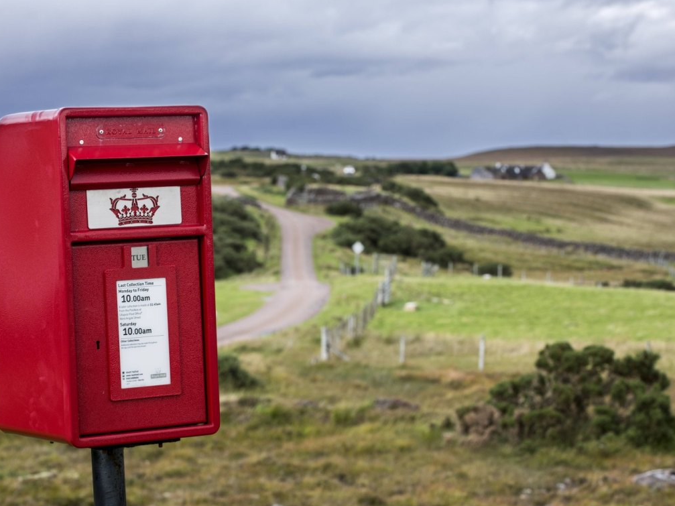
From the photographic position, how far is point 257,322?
3304cm

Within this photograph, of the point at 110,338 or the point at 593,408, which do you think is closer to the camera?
the point at 110,338

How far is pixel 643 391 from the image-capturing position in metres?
11.0

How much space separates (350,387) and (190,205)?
1406 centimetres

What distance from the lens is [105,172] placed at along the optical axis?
10.7 feet

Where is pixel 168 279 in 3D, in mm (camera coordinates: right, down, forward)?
(-599, 93, 3359)

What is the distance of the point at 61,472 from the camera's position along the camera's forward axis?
8.87 metres

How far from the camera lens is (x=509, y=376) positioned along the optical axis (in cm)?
1717

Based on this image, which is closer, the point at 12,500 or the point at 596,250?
the point at 12,500

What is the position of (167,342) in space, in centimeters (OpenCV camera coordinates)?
(-61, 32, 338)

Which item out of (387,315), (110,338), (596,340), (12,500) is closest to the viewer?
(110,338)

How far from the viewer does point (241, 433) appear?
11166 millimetres

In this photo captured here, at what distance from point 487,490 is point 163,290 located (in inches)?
232

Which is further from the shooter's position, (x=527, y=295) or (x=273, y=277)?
(x=273, y=277)

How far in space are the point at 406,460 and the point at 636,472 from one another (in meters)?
2.30

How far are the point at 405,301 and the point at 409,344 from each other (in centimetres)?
956

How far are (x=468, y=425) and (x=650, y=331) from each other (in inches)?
700

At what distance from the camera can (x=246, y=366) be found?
67.5ft

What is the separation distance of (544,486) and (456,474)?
2.82ft

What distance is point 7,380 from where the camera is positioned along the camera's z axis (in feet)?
11.8

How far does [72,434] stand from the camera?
3.23m

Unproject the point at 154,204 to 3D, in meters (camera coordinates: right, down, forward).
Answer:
(-0.65, -0.17, 3.35)

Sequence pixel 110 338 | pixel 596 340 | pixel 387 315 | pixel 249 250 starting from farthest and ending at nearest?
pixel 249 250
pixel 387 315
pixel 596 340
pixel 110 338
